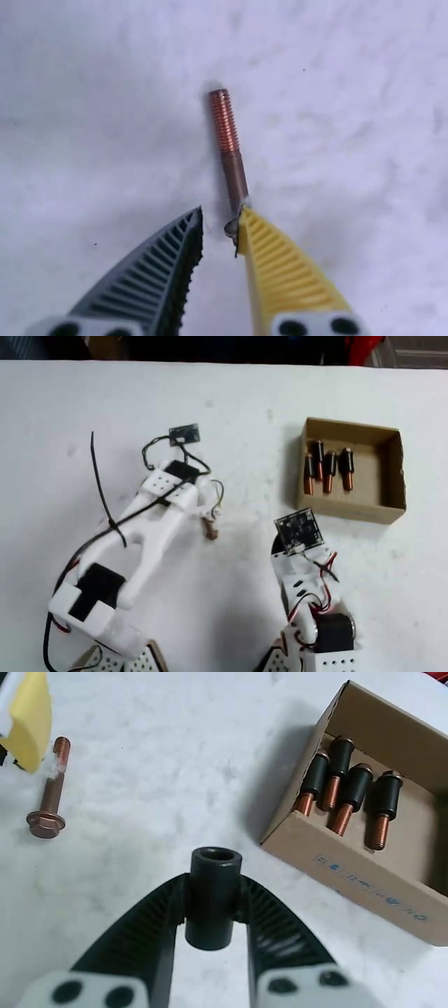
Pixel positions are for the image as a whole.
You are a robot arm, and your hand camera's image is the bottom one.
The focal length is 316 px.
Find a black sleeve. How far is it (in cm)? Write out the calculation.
Position in the image: (212, 896)
Edge pixels: (189, 897), (240, 900)
Span in pixels = sqrt((240 - 189)^2 + (900 - 897)^2) = 51 px
True span ≈ 2.0 cm
Distance = focal length * true span / span in pixels = 316 * 2.0 / 51 = 12.4 cm
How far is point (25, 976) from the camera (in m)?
0.17
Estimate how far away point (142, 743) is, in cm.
25.3
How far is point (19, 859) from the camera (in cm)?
19.7
